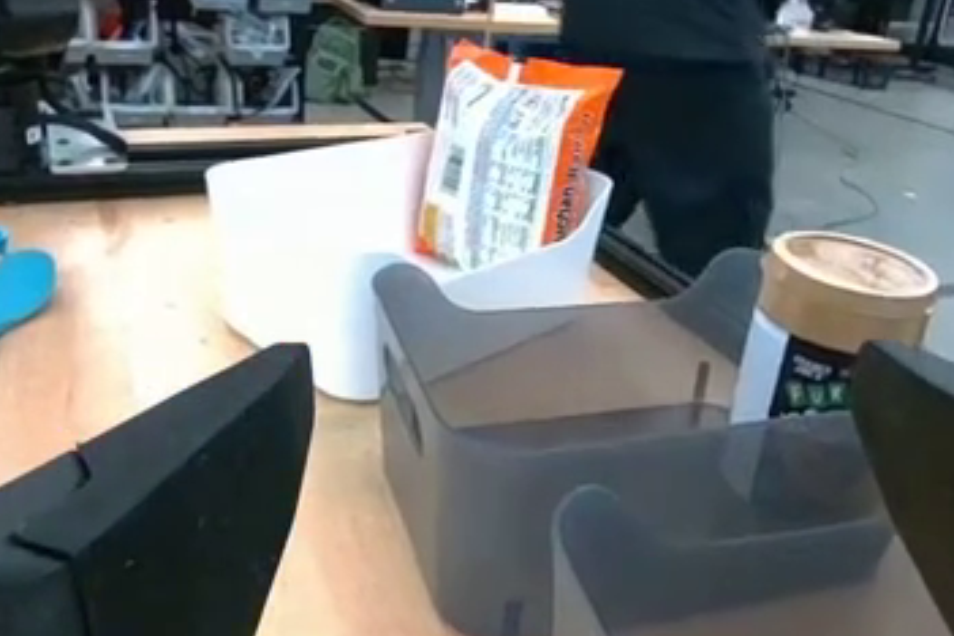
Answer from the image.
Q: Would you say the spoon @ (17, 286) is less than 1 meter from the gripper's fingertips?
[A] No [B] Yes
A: B
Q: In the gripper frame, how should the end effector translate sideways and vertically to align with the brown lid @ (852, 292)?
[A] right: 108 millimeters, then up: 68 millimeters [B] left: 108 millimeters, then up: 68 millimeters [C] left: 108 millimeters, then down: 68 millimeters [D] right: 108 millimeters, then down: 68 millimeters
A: D
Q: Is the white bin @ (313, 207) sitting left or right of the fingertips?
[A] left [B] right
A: A
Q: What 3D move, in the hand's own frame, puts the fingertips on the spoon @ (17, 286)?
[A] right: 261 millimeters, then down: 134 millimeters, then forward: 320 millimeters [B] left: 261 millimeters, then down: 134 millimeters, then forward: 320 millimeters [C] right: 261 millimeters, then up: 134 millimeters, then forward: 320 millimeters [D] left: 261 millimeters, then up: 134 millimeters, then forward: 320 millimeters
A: B
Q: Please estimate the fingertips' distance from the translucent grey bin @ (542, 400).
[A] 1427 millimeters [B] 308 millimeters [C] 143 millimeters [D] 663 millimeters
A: B
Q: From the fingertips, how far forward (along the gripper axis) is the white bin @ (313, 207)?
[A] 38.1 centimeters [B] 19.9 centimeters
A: A
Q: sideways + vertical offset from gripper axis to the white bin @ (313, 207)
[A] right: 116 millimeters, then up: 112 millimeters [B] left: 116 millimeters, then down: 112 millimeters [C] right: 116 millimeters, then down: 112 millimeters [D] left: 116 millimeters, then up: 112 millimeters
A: B
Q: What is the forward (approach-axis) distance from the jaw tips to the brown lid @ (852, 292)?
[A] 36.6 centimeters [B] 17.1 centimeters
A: B
